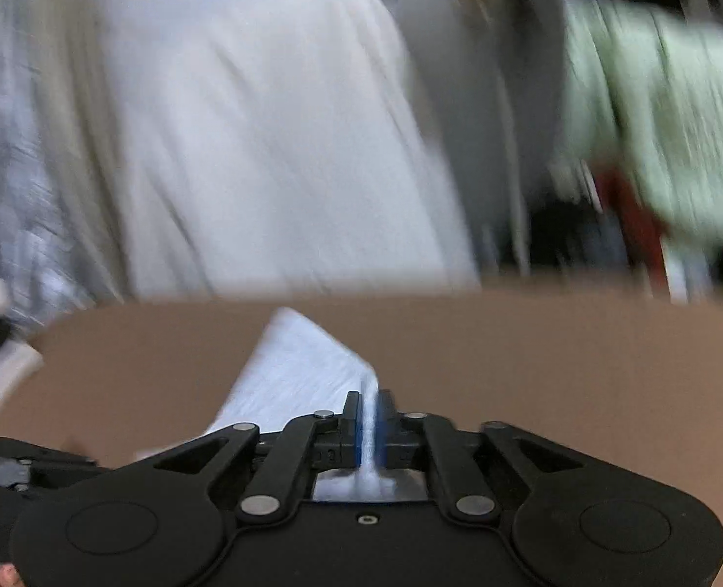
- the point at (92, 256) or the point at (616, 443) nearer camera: the point at (616, 443)
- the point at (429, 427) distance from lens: 94 mm
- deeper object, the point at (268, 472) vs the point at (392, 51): the point at (392, 51)
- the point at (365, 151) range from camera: 601 mm
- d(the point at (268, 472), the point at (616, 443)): 242 mm
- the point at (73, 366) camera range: 447 mm
